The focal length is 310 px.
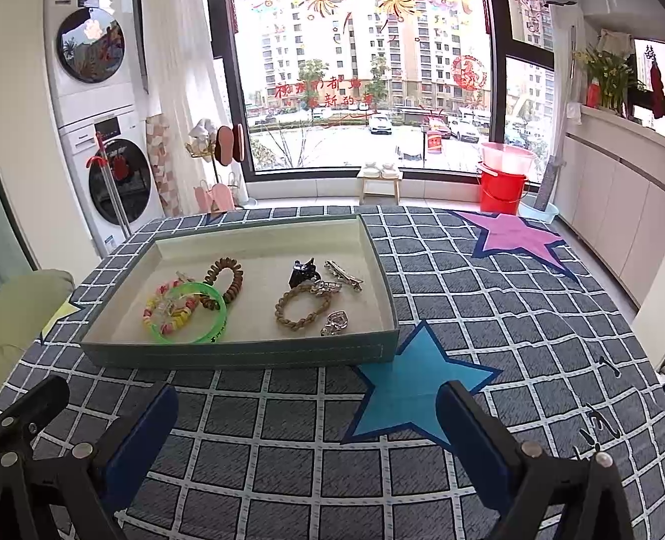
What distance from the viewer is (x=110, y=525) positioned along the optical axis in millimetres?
31

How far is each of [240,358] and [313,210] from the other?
1.019 feet

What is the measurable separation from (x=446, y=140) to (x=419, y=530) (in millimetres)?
2127

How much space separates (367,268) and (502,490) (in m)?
0.295

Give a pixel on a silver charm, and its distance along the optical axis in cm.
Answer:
[337,323], 26.4 cm

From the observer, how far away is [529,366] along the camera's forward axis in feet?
0.704

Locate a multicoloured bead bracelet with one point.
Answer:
(155, 318)

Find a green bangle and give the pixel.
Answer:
[209, 336]

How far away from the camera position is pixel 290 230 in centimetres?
38.4

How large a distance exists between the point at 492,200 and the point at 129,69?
230.7cm

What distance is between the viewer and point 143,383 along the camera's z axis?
0.707ft

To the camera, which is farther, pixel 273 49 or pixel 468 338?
pixel 273 49

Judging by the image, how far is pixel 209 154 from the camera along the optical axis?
1.681m

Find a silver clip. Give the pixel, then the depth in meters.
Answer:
(344, 276), 0.319 meters

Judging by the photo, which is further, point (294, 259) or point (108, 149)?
point (108, 149)

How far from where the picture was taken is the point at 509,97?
1.558 m

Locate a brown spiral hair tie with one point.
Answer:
(237,275)

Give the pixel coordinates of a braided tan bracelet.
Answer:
(299, 313)

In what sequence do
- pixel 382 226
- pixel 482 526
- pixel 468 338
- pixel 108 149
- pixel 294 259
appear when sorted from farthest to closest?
pixel 108 149 → pixel 382 226 → pixel 294 259 → pixel 468 338 → pixel 482 526

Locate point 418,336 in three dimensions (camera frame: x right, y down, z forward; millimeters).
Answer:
(76, 56, 256)

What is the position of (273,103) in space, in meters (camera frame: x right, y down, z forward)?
(-0.370, -1.128, 1.820)

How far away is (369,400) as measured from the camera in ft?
0.674

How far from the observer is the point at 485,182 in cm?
169.1
